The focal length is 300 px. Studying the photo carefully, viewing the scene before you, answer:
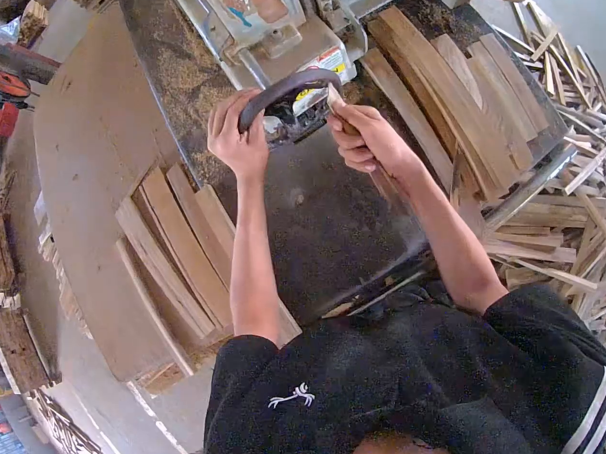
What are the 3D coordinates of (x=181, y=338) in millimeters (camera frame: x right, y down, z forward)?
(-348, 327, 760)

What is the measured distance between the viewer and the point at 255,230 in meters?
0.44

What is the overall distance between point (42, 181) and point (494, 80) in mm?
1700

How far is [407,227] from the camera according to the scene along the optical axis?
622 mm

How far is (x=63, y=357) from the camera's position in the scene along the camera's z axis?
6.819 ft

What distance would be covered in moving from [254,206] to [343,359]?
0.25 metres

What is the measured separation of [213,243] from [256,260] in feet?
1.05

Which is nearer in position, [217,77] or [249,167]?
[249,167]

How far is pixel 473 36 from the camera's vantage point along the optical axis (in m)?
0.53

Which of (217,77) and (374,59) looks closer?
(374,59)

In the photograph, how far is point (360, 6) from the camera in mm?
513

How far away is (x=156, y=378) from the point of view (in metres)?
0.85

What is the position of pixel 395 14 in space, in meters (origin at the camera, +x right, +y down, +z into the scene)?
(0.206, -0.471, 0.509)

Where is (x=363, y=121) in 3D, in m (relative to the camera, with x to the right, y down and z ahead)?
(0.079, -0.138, 0.363)

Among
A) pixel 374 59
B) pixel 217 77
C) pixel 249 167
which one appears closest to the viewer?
pixel 249 167

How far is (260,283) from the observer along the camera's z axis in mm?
431

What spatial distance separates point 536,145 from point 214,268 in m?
0.84

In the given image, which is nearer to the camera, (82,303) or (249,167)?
(249,167)

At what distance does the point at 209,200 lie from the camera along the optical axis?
716 millimetres

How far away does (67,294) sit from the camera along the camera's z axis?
1.48 metres

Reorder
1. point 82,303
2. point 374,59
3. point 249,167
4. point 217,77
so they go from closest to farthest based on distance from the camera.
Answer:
point 249,167 → point 374,59 → point 217,77 → point 82,303

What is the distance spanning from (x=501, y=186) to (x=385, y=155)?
0.34 meters

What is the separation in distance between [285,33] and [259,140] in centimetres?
21.6
